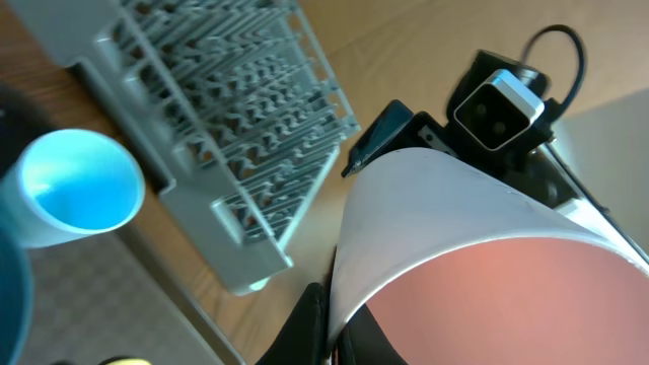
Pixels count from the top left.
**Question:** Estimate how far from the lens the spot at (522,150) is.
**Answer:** 23.3 centimeters

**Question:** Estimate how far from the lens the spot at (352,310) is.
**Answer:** 7.0 centimeters

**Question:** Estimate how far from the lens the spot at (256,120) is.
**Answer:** 56.4 centimeters

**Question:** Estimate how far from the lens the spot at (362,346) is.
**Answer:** 6.0 centimeters

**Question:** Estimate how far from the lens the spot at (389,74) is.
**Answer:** 84.7 centimeters

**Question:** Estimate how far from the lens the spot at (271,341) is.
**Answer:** 45.2 centimeters

